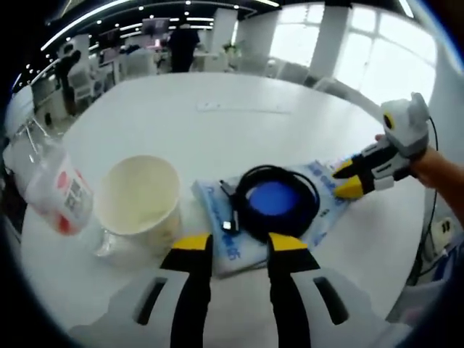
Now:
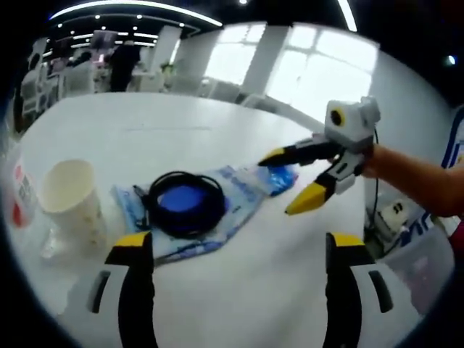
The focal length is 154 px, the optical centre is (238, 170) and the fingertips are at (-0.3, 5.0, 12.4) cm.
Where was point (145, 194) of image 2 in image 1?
[233, 192]
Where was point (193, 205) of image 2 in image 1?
[288, 208]
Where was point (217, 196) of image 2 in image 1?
[311, 198]
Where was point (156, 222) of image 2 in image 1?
[245, 225]
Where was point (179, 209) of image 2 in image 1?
[272, 213]
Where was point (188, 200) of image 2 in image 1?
[281, 200]
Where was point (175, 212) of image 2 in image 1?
[269, 215]
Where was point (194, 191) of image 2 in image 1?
[287, 190]
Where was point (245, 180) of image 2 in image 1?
[333, 179]
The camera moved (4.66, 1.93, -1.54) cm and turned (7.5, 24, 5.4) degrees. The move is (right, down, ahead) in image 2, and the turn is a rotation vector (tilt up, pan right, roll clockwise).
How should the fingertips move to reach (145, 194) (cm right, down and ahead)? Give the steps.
Same point in image 1: (233, 192)
Lens distortion: too large to triangulate
Depth by eye ~ 16.7 cm
Right of the camera ~ -11.7 cm
Down from the camera ~ 3.1 cm
From the fingertips = (right, down, depth) - fingertips = (-11.7, 3.1, 16.7) - (-0.3, 5.0, 12.4) = (-11.4, -1.9, 4.3) cm
If I closed now, would that point be between the fingertips? no
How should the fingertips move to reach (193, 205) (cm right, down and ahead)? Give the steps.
Same point in image 1: (288, 208)
Lens distortion: too large to triangulate
Depth by eye ~ 19.5 cm
Right of the camera ~ -5.9 cm
Down from the camera ~ 4.7 cm
From the fingertips = (right, down, depth) - fingertips = (-5.9, 4.7, 19.5) - (-0.3, 5.0, 12.4) = (-5.6, -0.3, 7.1) cm
If I closed now, would that point be between the fingertips? no
